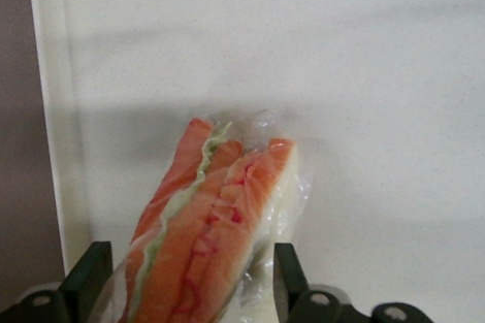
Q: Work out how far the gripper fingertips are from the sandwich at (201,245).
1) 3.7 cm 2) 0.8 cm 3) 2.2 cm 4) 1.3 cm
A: 1) 3.7 cm
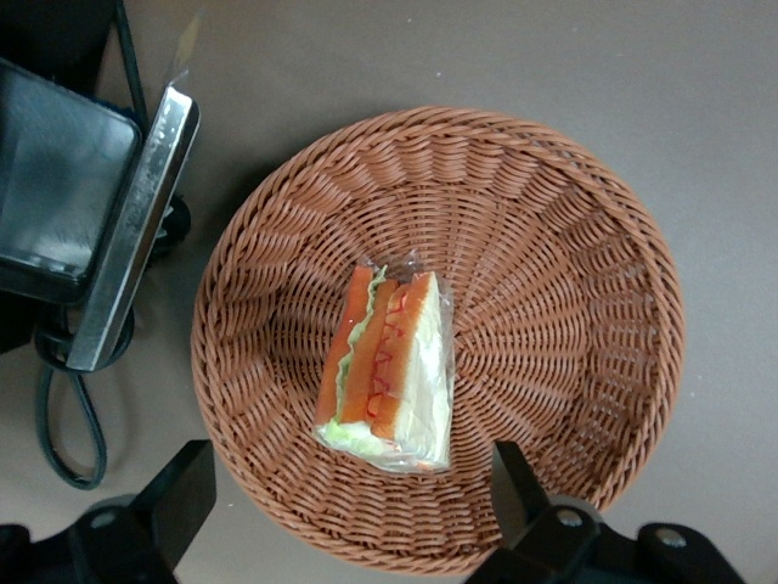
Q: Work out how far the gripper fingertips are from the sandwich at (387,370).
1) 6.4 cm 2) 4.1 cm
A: 1) 6.4 cm
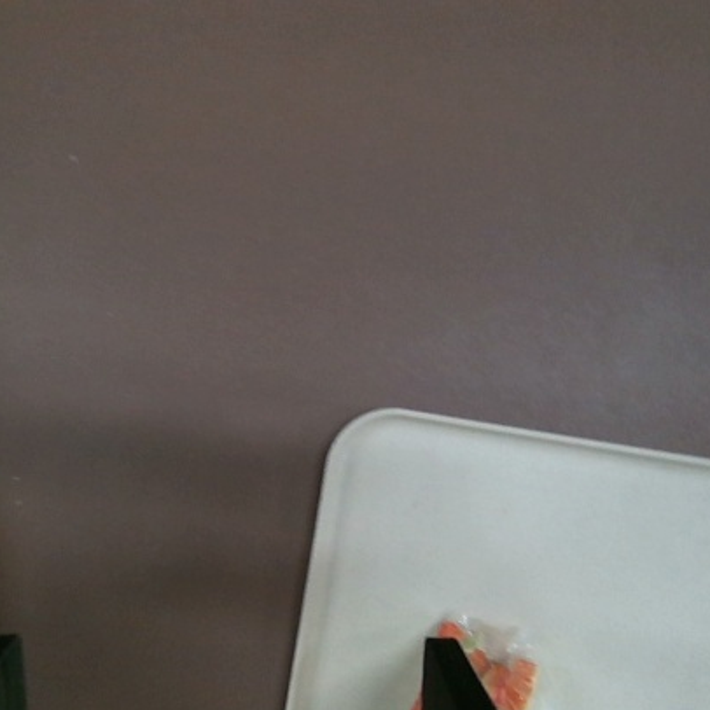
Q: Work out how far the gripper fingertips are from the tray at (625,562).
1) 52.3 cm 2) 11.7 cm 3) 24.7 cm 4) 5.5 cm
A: 3) 24.7 cm
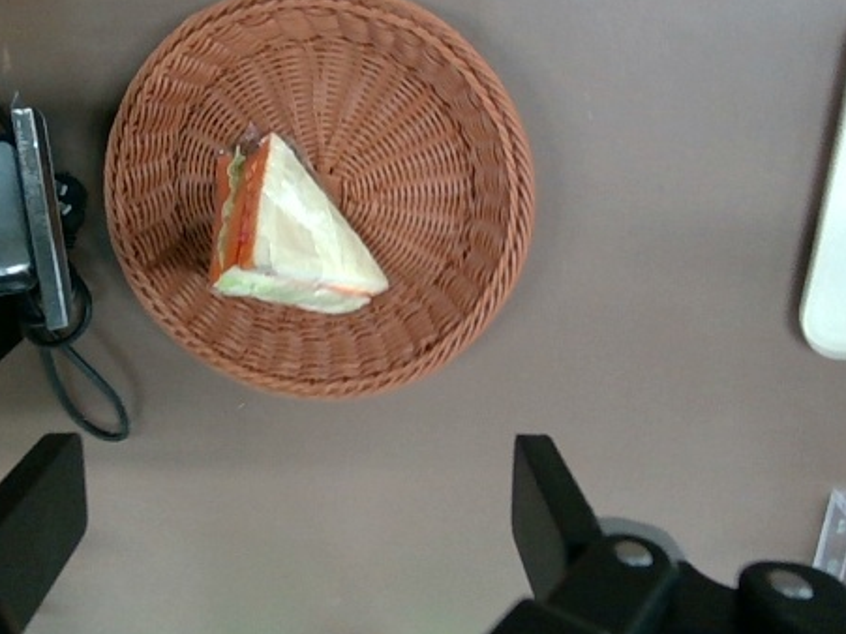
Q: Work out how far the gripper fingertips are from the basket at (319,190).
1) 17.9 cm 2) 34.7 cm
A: 2) 34.7 cm
